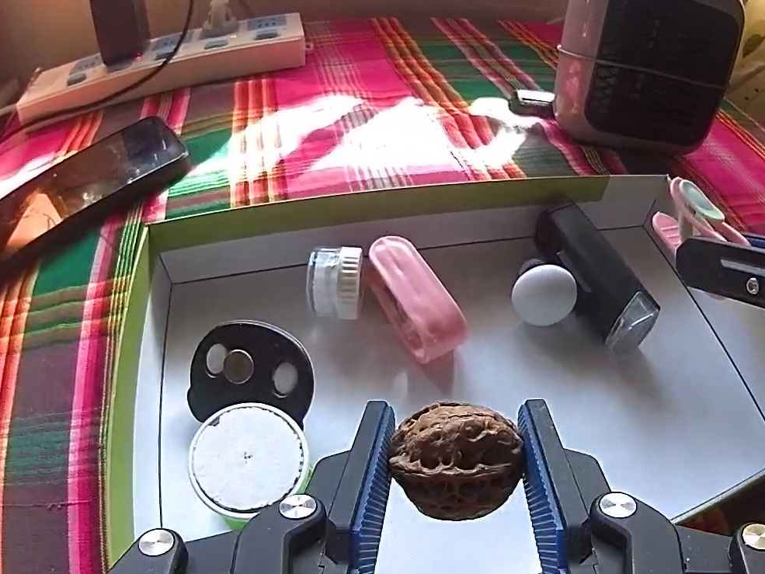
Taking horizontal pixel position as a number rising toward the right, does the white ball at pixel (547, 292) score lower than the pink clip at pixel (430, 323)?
no

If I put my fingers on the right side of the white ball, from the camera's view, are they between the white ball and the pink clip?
no

